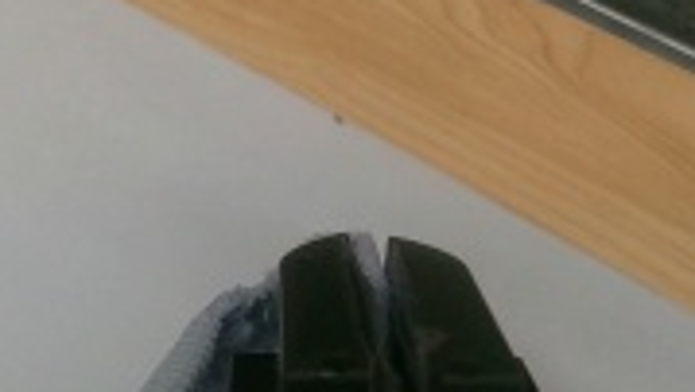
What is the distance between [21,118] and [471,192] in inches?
5.28

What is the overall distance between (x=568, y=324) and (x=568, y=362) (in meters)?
0.01

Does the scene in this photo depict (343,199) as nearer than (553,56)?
Yes

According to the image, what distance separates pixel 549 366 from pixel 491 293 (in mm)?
24

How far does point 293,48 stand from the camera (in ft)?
0.96

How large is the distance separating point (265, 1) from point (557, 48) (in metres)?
0.10

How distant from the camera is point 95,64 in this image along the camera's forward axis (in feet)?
0.86

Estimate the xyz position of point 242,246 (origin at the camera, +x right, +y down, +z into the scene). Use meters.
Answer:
(-0.029, 0.014, 0.227)

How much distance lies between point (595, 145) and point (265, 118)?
107mm

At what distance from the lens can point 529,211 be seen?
26.3 cm

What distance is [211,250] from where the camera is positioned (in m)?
0.23

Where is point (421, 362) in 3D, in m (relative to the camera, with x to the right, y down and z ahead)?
(0.007, 0.016, 0.081)

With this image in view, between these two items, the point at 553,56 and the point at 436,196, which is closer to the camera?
the point at 436,196

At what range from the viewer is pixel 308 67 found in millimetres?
290

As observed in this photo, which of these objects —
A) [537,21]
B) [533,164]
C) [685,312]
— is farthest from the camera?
[537,21]

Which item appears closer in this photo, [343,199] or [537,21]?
[343,199]

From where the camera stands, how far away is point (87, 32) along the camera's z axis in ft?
0.88

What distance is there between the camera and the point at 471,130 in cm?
27.9

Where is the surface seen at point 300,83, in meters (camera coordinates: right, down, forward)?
(-0.016, -0.037, 0.286)

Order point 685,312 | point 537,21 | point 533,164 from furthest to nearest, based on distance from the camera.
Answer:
point 537,21
point 533,164
point 685,312

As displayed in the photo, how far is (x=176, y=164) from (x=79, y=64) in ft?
0.17

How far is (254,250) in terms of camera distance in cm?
22.7

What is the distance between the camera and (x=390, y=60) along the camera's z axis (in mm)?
294
